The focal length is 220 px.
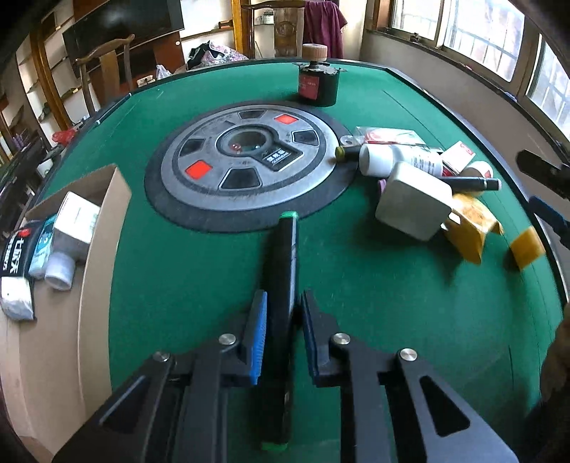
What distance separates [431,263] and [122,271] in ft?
0.79

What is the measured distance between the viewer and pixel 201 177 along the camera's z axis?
0.18 metres

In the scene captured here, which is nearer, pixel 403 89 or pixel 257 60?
pixel 403 89

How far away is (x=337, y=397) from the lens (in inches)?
3.82

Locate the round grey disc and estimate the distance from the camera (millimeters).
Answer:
(249,160), 193 millimeters

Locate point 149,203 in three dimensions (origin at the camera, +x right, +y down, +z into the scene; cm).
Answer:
(-12.3, -3.3, 17.1)

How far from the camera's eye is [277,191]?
0.17 meters

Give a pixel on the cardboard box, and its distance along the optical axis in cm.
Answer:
[103, 228], 12.6 cm

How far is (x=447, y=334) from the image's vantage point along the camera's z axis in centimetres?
11.0

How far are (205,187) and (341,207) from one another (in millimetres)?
115

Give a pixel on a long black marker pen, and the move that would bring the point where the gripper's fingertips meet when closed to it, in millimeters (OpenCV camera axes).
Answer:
[281,285], offset (-1, -9, -11)

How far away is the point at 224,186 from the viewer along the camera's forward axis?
176 millimetres

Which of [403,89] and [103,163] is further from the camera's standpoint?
[403,89]

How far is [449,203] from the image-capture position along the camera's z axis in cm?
11.3

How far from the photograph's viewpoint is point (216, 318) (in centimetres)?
12.2

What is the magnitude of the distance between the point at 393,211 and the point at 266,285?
102 mm

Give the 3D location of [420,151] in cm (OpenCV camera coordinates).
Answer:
(12.3, -8.0, 15.8)

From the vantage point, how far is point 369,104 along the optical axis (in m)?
0.28

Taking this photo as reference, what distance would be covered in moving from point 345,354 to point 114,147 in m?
0.37

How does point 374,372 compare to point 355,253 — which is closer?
point 374,372

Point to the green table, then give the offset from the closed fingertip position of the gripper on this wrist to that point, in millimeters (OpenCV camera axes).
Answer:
[374,303], offset (57, 5, -5)
